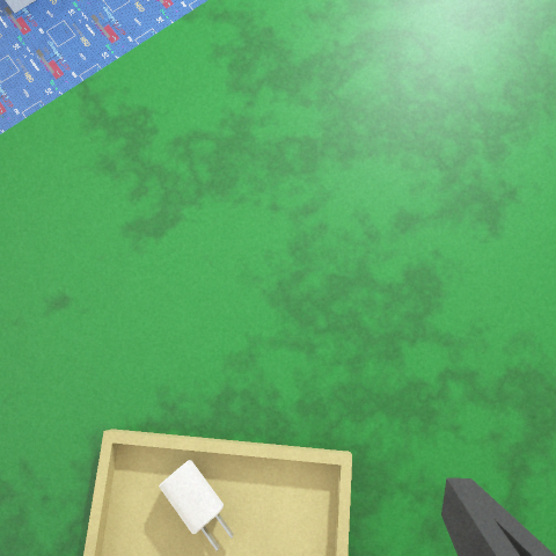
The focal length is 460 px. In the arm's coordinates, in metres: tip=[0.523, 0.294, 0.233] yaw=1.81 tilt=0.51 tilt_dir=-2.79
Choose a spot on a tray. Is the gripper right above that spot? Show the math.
Tray: at (247, 483)
Spot straight below the gripper: (261, 412)
Gap right in the picture ≈ -0.009 m
Gap up in the picture ≈ -0.050 m
Picture right, in the arm's axes = (cos(yaw), sin(yaw)) = (cos(1.81), sin(1.81)) = (-0.237, 0.972)
Picture up, in the arm's axes = (-sin(yaw), cos(yaw)) = (-0.972, -0.237)
Move = gap right * picture right + gap up * picture up = -0.009 * (-0.237, 0.972) + (-0.050) * (-0.972, -0.237) = (0.051, 0.003) m
Target = tip + move = (0.523, 0.294) + (0.051, 0.003) = (0.574, 0.297) m
Distance to move = sqrt(0.051^2 + 0.003^2) = 0.051 m
Lined up (within 0.02 m)? 0.051 >= 0.02, so no
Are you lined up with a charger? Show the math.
Charger: at (194, 499)
Spot straight below the gripper: (261, 412)
Gap right in the picture ≈ -0.043 m
Gap up in the picture ≈ -0.057 m
Picture right, in the arm's axes = (cos(yaw), sin(yaw)) = (cos(1.81), sin(1.81)) = (-0.237, 0.972)
Picture up, in the arm's axes = (-sin(yaw), cos(yaw)) = (-0.972, -0.237)
Move = gap right * picture right + gap up * picture up = -0.043 * (-0.237, 0.972) + (-0.057) * (-0.972, -0.237) = (0.066, -0.028) m
Target = tip + move = (0.523, 0.294) + (0.066, -0.028) = (0.589, 0.266) m
Distance to move = sqrt(0.066^2 + (-0.028)^2) = 0.072 m
Lined up (within 0.02 m)? 0.072 >= 0.02, so no
